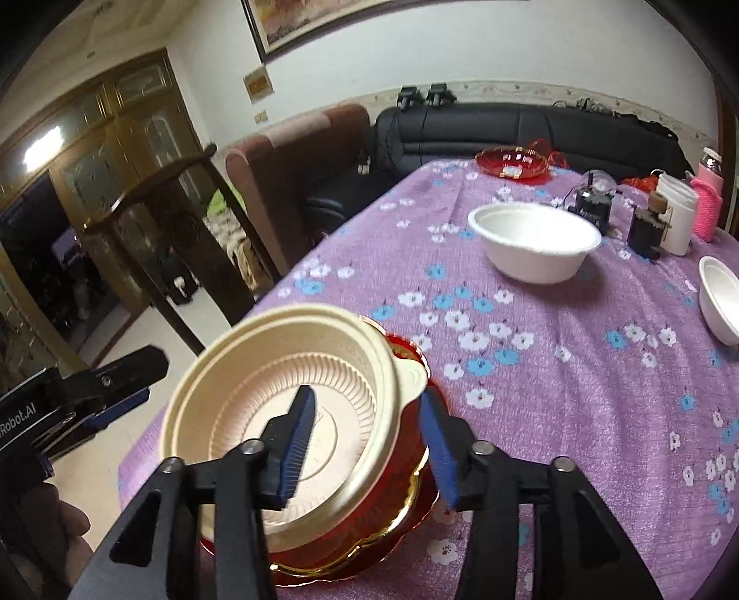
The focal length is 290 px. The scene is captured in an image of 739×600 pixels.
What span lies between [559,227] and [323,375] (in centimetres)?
31.0

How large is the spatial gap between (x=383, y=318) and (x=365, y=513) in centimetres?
20.5

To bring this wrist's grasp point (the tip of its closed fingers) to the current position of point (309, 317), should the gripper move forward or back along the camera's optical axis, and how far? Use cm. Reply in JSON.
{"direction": "forward", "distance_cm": 4.3}

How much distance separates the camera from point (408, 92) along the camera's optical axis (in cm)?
121.9

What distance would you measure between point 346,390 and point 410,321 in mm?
121

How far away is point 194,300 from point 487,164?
229.2 centimetres

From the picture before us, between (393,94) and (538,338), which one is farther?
(393,94)

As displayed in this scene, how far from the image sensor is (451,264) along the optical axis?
31.6cm

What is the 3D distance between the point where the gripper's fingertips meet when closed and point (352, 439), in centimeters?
3.9

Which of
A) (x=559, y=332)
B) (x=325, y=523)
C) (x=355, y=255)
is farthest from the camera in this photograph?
(x=355, y=255)

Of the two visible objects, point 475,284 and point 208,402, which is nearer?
point 208,402

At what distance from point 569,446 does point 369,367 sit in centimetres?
15.9

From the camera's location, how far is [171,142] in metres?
2.04

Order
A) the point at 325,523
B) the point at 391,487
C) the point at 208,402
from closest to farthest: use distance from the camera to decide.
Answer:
the point at 325,523, the point at 391,487, the point at 208,402

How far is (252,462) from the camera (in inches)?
2.80

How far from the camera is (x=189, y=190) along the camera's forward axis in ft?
7.96

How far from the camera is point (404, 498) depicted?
10.0cm

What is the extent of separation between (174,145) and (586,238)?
3.42m

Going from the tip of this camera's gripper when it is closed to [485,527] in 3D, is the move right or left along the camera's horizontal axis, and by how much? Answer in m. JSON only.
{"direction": "right", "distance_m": 0.026}

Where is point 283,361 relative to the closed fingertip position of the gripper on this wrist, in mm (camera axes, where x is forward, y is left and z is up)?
(61, 57, 7)

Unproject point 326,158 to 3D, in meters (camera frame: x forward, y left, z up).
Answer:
(1.349, 0.205, 0.870)

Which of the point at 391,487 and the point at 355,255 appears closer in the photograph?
the point at 391,487

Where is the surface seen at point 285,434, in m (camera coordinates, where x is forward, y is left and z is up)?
(0.087, 0.027, -0.039)

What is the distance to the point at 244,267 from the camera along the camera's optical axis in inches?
61.41

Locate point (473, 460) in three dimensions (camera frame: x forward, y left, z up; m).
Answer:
(0.073, -0.033, -0.043)

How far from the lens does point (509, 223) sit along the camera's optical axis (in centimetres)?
30.3

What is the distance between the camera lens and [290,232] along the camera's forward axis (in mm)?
1347
